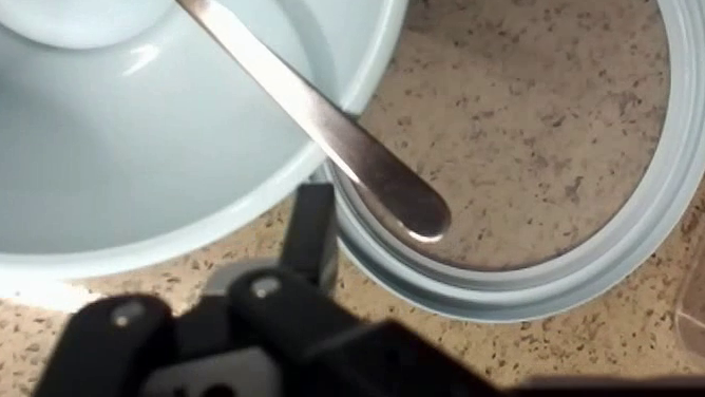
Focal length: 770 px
Need the closer of the spot at x=149, y=72 and the spot at x=539, y=42 to the camera.
Options: the spot at x=149, y=72 | the spot at x=539, y=42
Answer:
the spot at x=149, y=72
Need the closer of the spot at x=418, y=354 and the spot at x=124, y=5 to the camera.
Options: the spot at x=124, y=5 | the spot at x=418, y=354
Answer:
the spot at x=418, y=354
Need the closer of the spot at x=189, y=195 and the spot at x=524, y=249 to the camera.
Options: the spot at x=189, y=195 | the spot at x=524, y=249
Answer:
the spot at x=189, y=195
Based on this photo, what's the distance between the spot at x=124, y=5 and the spot at x=458, y=111?
Options: 5 in | 9 in | 14 in | 3 in
Answer:
5 in
How far do you reckon the spot at x=418, y=354 is from the spot at x=189, y=195?
Options: 6 in | 10 in
Answer:
6 in
Compute the norm of the vector from the spot at x=539, y=42 to the spot at x=149, y=72.
Options: 27 in | 6 in | 56 in | 13 in
Answer:
6 in
Work out how far the spot at x=458, y=111 is from the camera's viewpoint.
Options: 12 in | 2 in | 4 in | 7 in
Answer:
12 in
